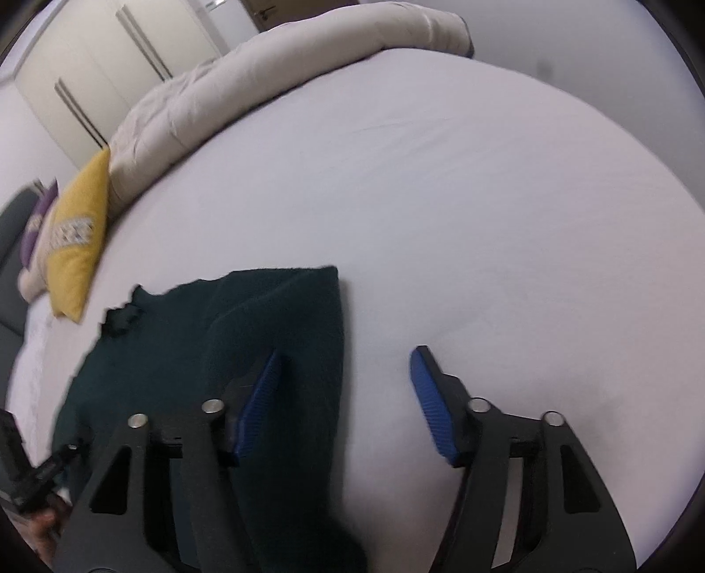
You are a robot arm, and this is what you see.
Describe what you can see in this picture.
A dark green piece of cloth lies on a white bed beneath the open gripper fingers, with cushions, a rolled-up cream cover and white cabinet doors further back.

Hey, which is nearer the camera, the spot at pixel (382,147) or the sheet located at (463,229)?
the sheet located at (463,229)

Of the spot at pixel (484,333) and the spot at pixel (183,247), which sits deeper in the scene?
the spot at pixel (183,247)

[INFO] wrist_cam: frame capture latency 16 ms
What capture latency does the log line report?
16 ms

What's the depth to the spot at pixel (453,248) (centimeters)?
around 15.1 centimeters

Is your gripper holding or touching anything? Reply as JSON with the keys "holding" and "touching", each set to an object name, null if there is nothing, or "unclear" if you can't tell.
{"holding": null, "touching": "unclear"}

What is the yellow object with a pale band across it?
It is a yellow cushion.

